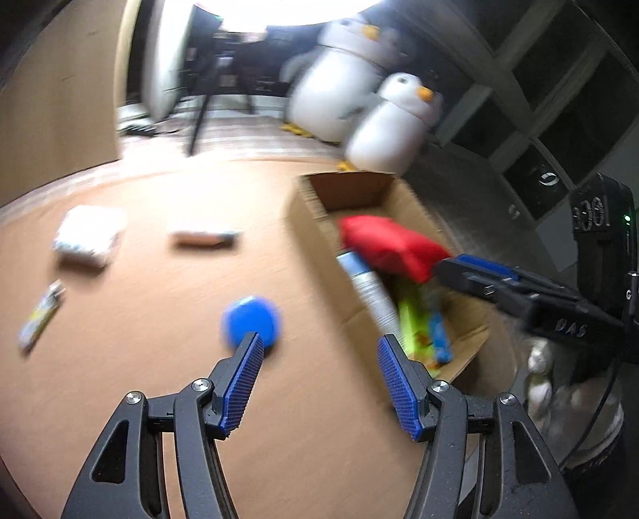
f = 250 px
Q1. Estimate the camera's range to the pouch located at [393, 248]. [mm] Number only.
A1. 266

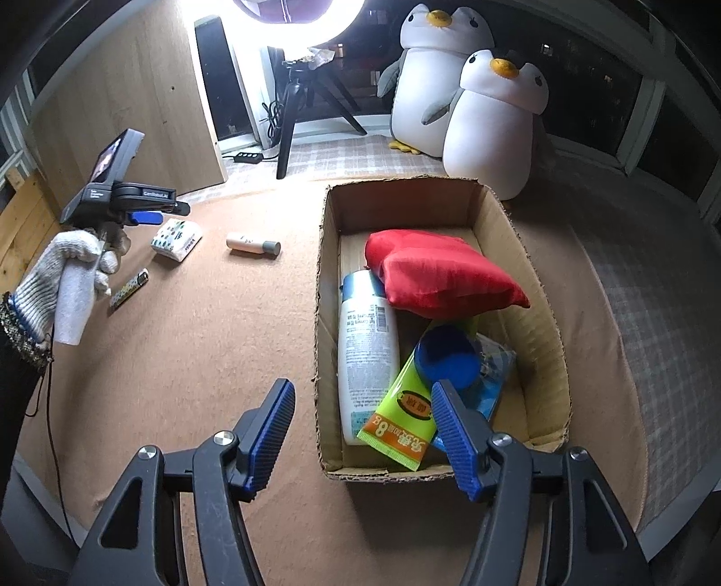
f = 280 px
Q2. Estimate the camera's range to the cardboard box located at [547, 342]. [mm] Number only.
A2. 178

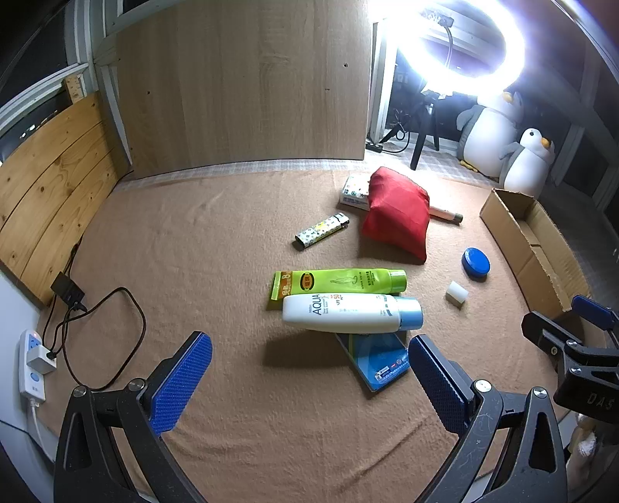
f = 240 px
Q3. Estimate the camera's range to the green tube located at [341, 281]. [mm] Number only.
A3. 279

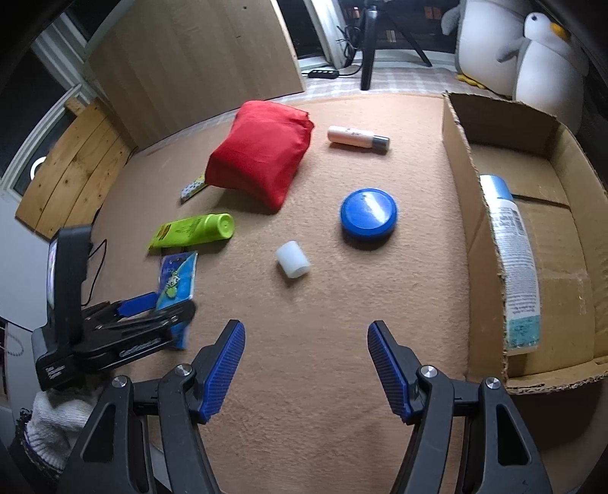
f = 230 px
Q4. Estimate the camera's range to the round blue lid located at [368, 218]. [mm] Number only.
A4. 185

